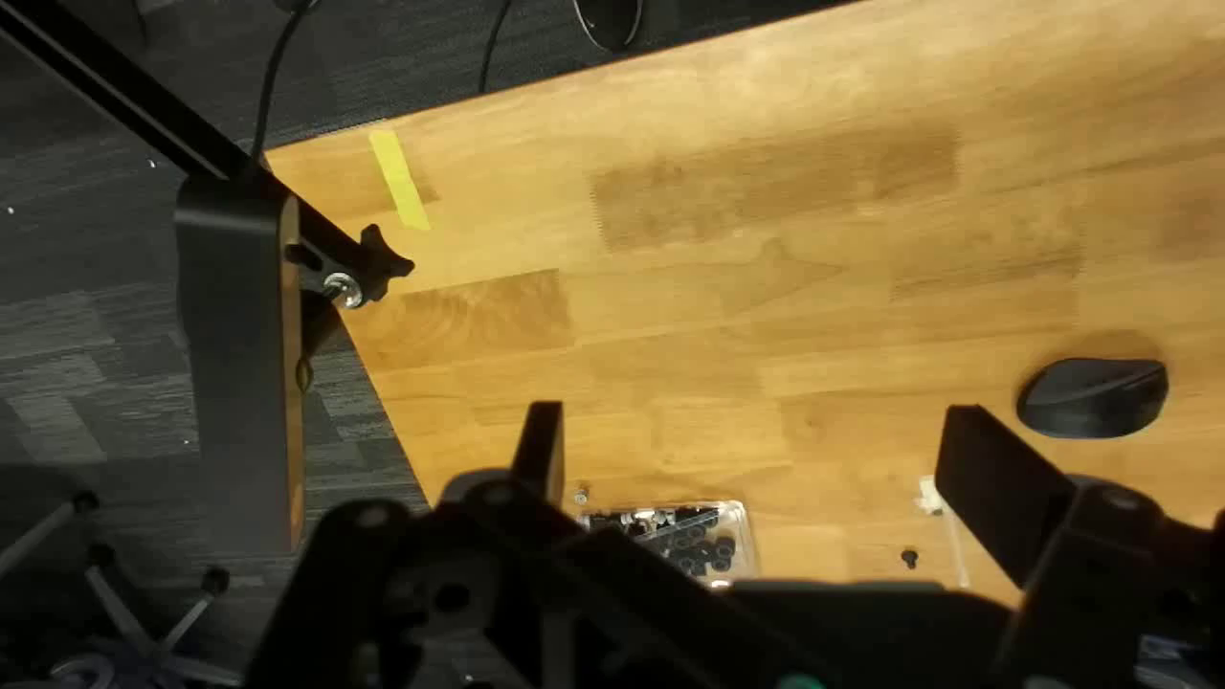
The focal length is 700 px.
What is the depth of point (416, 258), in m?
0.645
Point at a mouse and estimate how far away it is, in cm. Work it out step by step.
Pixel: (1091, 398)
Edges: (1092, 359), (1092, 437)
Apparent size = 437 - 359 = 78 px
Physical size: about 6.2 cm
Depth = focal length * physical size / apparent size = 700 * 6.2 / 78 = 55.6 cm
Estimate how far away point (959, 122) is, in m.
0.498
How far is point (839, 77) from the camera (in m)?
0.499
